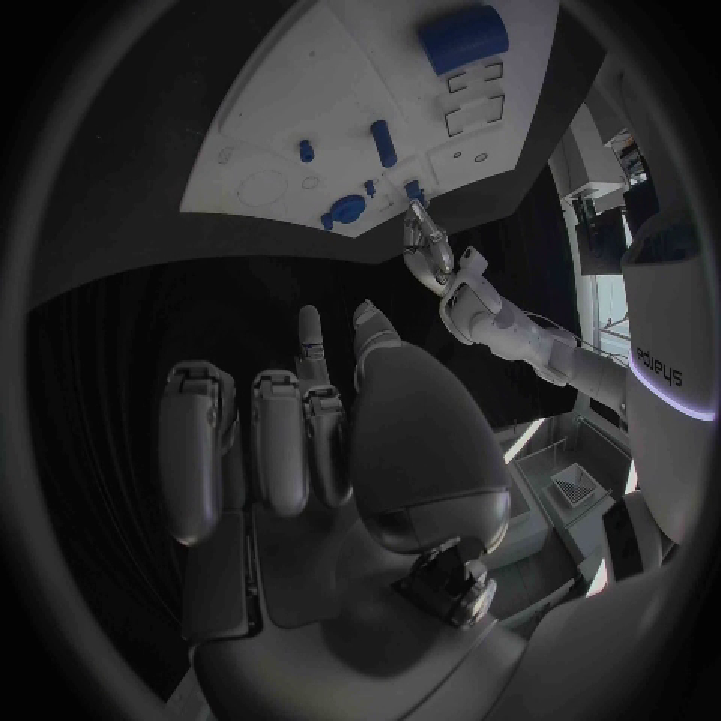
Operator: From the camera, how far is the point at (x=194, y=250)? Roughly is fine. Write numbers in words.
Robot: Nine inches
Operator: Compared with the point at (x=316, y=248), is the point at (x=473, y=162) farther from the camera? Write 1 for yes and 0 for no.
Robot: 0
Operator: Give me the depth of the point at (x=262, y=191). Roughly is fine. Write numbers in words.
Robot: Eight inches
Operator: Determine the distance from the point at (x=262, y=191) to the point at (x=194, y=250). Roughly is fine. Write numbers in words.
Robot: Six inches
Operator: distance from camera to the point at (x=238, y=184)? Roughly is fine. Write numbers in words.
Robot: Seven inches
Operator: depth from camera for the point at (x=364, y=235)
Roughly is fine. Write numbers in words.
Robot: Nineteen inches
